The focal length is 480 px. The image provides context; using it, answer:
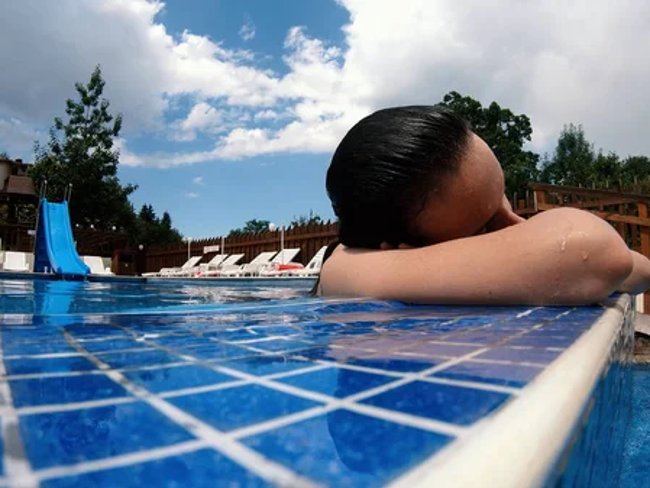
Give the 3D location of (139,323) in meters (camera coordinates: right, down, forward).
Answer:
(-0.42, 0.18, 1.08)

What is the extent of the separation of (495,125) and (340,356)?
38.8 metres

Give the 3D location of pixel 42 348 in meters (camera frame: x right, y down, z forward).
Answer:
(-0.42, 0.16, 0.71)

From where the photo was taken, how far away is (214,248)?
1883cm

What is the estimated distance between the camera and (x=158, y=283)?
5669 mm

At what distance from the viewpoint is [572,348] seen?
62cm

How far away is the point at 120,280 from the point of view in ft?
21.2

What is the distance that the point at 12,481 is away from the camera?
0.27m

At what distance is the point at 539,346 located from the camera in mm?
671

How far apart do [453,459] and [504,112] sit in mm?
39589

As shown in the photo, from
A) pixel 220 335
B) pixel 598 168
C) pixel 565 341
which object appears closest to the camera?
pixel 565 341

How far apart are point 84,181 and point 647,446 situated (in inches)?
948

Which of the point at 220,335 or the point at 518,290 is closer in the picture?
the point at 220,335

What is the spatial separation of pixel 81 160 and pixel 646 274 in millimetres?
23694

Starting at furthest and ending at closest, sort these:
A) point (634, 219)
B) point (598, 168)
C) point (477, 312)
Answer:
point (598, 168)
point (634, 219)
point (477, 312)

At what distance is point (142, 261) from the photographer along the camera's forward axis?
22595 mm

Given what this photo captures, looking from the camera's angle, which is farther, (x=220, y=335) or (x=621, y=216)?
(x=621, y=216)

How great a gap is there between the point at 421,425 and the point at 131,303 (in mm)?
2114

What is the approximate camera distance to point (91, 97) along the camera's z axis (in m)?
22.4

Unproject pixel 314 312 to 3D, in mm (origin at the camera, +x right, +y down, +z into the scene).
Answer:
(-31, 205, 1444)

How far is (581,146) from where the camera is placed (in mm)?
48618

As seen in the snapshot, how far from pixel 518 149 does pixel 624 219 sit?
110ft

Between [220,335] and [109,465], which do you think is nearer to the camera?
[109,465]
